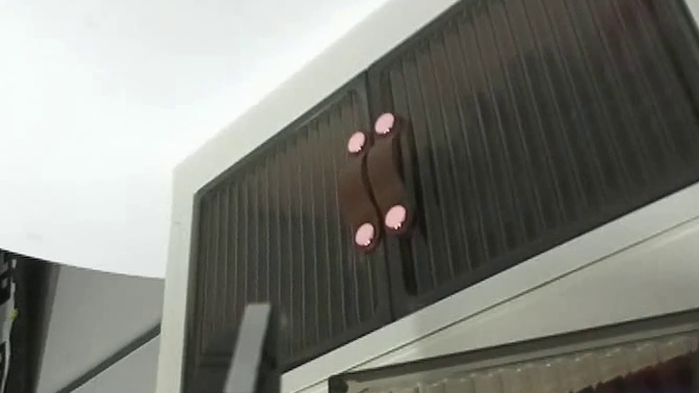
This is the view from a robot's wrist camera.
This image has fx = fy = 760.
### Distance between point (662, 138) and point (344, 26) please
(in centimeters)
about 29 centimeters

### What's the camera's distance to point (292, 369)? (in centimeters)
about 45 centimeters

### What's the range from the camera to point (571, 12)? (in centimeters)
about 42 centimeters

